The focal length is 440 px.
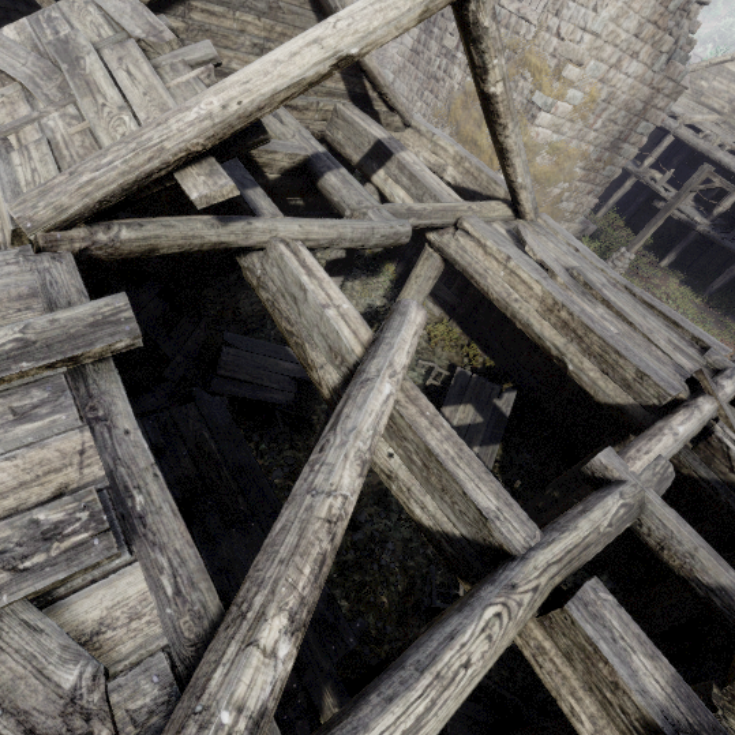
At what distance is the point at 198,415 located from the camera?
672 centimetres

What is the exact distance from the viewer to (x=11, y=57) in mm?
5315

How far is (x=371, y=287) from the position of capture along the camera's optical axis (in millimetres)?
12729

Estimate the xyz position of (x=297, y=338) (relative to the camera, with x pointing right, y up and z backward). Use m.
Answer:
(-0.81, 0.33, -5.01)

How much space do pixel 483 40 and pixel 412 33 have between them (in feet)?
61.5

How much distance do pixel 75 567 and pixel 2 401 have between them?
4.48 ft

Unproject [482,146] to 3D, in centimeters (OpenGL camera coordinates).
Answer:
(406, 790, -1589)

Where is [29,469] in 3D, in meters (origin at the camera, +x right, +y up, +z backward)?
(-2.09, -0.63, -2.61)

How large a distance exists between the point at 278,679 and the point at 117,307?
280cm

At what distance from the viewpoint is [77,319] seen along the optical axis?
127 inches

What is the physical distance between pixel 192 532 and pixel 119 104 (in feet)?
16.5

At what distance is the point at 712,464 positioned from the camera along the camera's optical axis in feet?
19.2

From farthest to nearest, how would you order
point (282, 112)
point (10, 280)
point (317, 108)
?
1. point (317, 108)
2. point (282, 112)
3. point (10, 280)

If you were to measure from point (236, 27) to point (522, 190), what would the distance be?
234 inches

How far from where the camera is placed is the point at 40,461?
104 inches

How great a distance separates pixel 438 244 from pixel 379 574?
617cm

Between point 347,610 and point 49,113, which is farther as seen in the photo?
point 347,610

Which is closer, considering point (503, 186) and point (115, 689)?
point (115, 689)

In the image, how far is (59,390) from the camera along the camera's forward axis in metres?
2.97

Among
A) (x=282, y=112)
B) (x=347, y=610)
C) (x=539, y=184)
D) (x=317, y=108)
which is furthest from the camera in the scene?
(x=539, y=184)

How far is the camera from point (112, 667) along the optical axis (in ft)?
6.97

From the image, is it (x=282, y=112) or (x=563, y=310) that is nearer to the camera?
(x=563, y=310)

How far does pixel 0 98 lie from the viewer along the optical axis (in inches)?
205
